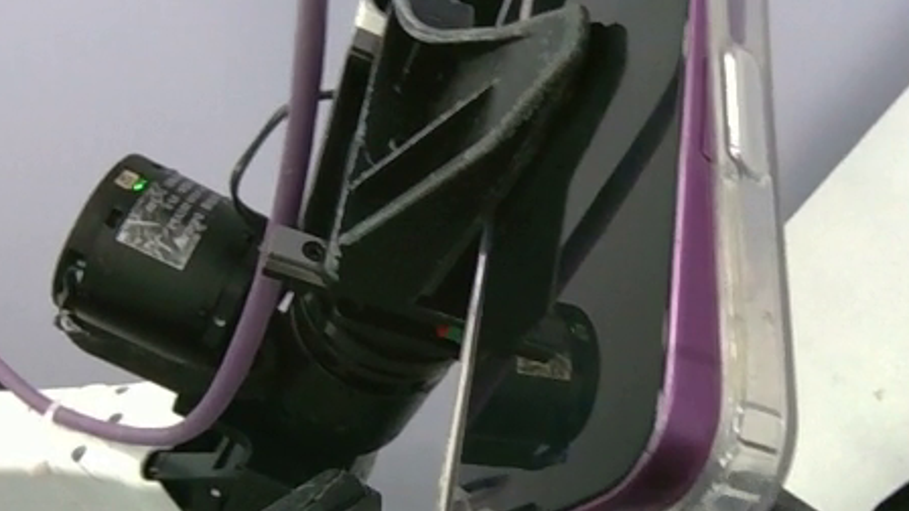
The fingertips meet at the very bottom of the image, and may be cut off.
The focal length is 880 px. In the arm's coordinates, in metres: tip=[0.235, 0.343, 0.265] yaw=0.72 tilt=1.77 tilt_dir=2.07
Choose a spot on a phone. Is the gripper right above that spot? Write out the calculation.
Phone: at (621, 426)
Going straight down, the gripper lands at: (541, 487)
Offset right in the image ≈ 0.033 m
Offset up in the image ≈ -0.032 m (measured parallel to the ground, though from here the point appears above the landing spot)
Image right, in the arm's axes = (cos(yaw), sin(yaw)) = (cos(0.72), sin(0.72)) = (0.752, 0.659)
Image up, in the arm's axes = (-sin(yaw), cos(yaw)) = (-0.659, 0.752)
Move = offset right × image right + offset up × image up = 0.033 × (0.752, 0.659) + (-0.032) × (-0.659, 0.752) = (0.046, -0.002) m
Target = tip + move = (0.235, 0.343) + (0.046, -0.002) = (0.281, 0.341) m
Length of the move = √(0.046² + (-0.002)²) = 0.046 m
Lined up (within 0.02 m)? 0.046 ≥ 0.02, so no
